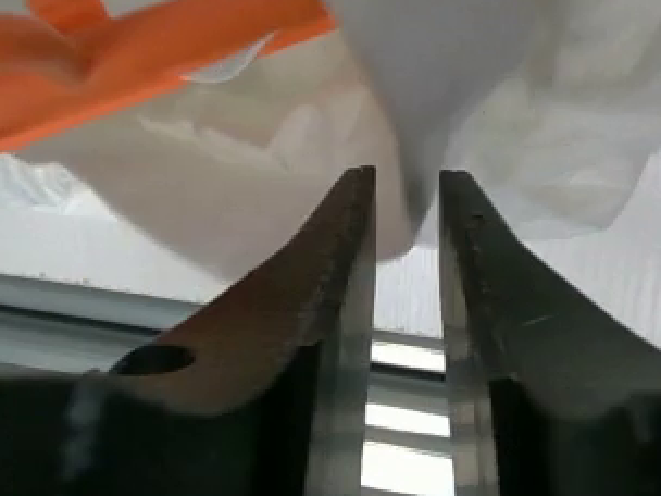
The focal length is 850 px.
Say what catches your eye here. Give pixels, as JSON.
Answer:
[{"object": "skirt", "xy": [418, 51]}]

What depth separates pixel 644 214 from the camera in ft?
0.953

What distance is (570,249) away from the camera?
300mm

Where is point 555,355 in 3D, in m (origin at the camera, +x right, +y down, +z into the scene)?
(0.021, 0.010, 0.078)

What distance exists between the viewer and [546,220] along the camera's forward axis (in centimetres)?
28.7

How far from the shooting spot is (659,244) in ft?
0.963

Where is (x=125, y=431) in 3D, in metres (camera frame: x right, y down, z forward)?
(-0.010, 0.008, 0.041)

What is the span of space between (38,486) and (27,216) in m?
0.329

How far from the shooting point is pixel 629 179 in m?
0.281

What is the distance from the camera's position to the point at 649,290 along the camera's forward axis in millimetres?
300

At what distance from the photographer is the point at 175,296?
1.127 feet

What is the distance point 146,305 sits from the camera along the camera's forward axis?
1.144 feet
